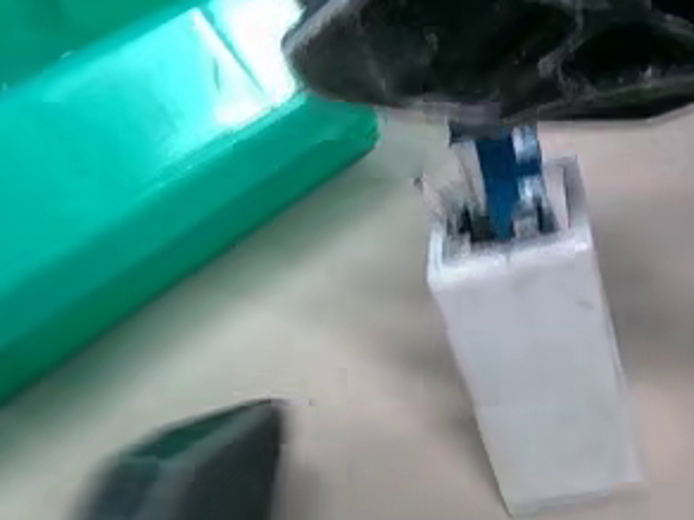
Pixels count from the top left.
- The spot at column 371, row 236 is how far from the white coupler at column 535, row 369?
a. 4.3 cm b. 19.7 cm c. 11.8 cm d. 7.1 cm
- d
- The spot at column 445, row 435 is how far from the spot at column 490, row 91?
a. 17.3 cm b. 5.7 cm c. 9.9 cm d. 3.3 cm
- b
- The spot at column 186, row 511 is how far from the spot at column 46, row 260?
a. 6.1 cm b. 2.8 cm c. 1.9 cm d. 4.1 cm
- a
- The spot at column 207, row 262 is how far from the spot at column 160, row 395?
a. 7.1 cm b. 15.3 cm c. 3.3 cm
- c
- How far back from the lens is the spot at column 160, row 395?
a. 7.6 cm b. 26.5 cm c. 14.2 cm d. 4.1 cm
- c
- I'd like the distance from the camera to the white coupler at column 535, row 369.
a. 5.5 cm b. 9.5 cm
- b
